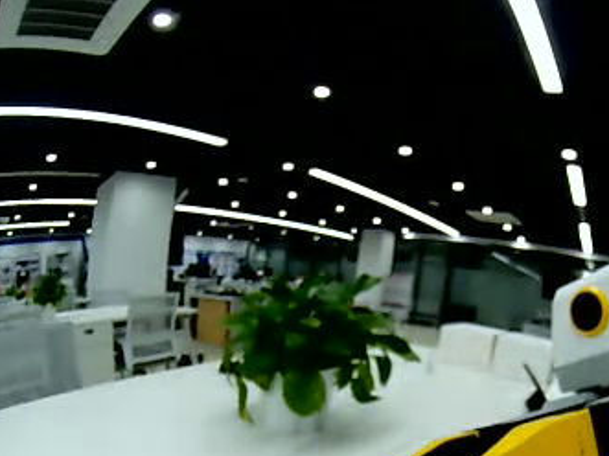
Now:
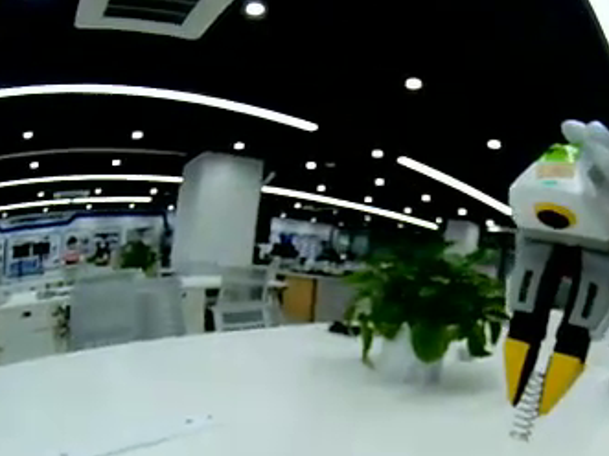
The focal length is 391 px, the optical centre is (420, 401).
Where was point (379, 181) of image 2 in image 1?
[292, 194]
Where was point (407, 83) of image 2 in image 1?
[316, 92]
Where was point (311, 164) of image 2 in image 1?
[224, 180]
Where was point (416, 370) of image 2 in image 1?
[299, 422]
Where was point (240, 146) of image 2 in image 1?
[152, 164]
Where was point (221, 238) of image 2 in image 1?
[134, 262]
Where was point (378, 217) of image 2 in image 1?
[293, 231]
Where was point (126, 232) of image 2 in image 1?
[45, 259]
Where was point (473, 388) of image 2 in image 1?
[363, 435]
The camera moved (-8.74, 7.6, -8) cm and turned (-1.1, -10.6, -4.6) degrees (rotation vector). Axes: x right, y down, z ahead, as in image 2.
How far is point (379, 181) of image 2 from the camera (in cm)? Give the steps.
In image 1: (292, 194)
Lens distortion: too large to triangulate
Estimated depth ≈ 527.3 cm
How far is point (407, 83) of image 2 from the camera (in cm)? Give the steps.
In image 1: (316, 92)
Lens distortion: too large to triangulate
Estimated depth ≈ 245.6 cm
